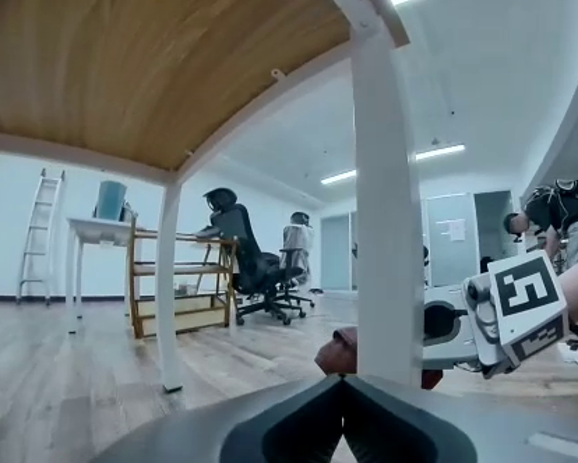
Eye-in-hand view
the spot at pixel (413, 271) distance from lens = 0.15 m.
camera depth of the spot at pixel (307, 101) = 3.95 m.
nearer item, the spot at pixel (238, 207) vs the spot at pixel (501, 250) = The spot at pixel (238, 207).
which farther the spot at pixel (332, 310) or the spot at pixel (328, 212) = The spot at pixel (328, 212).
